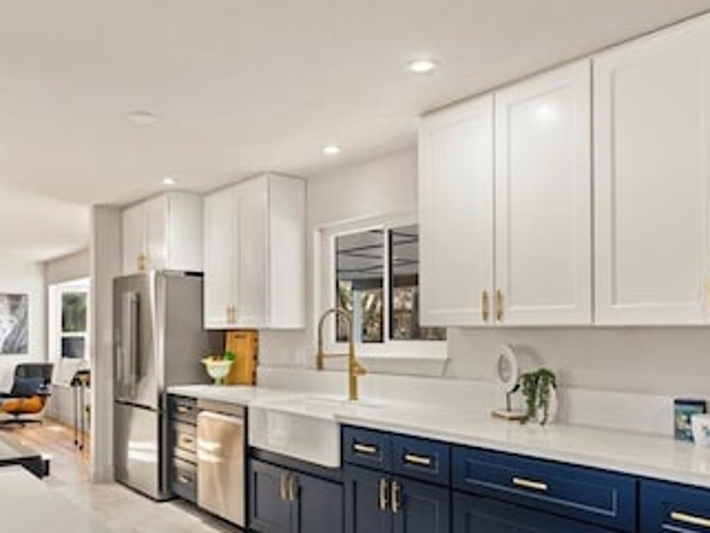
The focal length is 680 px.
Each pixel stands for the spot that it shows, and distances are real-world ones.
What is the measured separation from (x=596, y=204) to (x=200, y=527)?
311cm

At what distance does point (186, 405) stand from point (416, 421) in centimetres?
221

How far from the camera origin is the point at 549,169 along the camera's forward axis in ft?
9.38

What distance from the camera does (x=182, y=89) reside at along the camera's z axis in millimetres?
3041

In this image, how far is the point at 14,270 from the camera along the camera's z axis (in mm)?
9486

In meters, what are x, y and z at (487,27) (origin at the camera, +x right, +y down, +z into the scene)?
(0.46, -0.83, 2.52)

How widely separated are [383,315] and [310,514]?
130 cm

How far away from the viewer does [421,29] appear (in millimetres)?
2524

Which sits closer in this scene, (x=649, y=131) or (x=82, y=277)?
(x=649, y=131)

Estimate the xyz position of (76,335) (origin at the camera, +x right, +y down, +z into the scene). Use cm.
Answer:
(-399, 99, 934)

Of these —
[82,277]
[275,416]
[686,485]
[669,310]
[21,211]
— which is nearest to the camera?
[686,485]

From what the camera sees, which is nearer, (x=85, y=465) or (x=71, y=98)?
(x=71, y=98)

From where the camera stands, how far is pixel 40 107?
10.5ft

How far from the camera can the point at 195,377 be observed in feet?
16.6

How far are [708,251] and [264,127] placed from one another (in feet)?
7.12

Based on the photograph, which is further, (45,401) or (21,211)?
(45,401)

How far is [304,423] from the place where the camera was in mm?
3511

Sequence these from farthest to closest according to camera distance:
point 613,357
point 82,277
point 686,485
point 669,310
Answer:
point 82,277, point 613,357, point 669,310, point 686,485

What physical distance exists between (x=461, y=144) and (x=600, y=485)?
163cm

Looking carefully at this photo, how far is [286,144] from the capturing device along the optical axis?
3.94 meters

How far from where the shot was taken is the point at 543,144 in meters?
2.89

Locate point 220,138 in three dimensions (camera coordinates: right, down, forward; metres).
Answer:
(-0.76, -0.70, 3.79)

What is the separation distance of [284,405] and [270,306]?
3.03 ft
